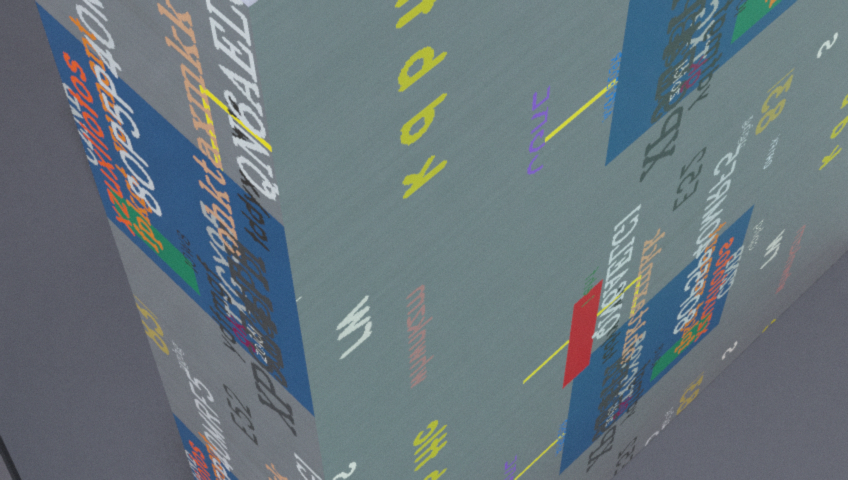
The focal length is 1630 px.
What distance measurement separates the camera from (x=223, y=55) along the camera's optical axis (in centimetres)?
19.3

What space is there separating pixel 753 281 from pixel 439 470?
13.3 centimetres

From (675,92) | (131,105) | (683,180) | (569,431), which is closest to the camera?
(131,105)

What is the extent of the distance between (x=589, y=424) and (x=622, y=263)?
0.08m

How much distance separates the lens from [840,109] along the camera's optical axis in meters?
0.39

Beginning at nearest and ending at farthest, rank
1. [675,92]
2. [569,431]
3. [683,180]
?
1. [675,92]
2. [683,180]
3. [569,431]

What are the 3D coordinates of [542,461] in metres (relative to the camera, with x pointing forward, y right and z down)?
(0.391, 0.028, 0.053)

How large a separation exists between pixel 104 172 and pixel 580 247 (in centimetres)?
9.3

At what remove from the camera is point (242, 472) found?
1.116ft

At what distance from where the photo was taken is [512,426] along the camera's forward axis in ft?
1.16

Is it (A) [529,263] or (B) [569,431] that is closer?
(A) [529,263]

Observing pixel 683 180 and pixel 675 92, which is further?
pixel 683 180

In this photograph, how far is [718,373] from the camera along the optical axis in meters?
0.47

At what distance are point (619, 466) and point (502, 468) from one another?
0.309 feet

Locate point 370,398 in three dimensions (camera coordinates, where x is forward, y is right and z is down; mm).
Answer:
(280, -9, 27)

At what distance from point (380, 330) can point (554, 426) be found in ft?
0.41

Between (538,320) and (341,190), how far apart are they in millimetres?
106

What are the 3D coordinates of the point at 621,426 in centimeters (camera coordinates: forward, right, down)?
(42.7, 5.2, 4.9)

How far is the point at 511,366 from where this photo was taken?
32.6 cm

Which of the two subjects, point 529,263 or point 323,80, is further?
point 529,263

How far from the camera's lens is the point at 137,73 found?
0.22m

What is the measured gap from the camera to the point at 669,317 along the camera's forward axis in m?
0.39

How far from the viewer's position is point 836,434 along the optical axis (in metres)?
0.46
